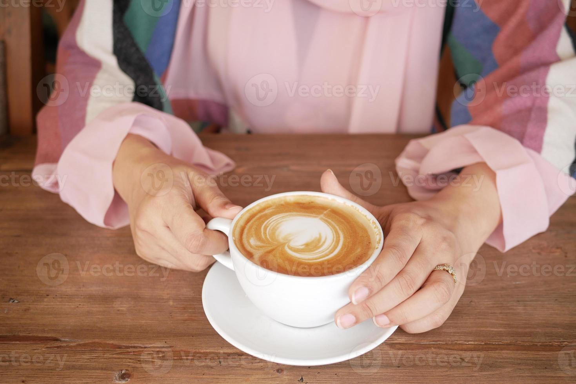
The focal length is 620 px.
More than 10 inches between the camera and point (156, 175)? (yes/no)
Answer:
Yes
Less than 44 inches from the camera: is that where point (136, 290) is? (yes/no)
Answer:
Yes
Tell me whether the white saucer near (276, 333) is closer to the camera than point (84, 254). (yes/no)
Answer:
Yes
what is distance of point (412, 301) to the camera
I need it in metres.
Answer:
0.470
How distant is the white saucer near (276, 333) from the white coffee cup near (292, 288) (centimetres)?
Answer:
5.1
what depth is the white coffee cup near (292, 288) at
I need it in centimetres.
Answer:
42.8
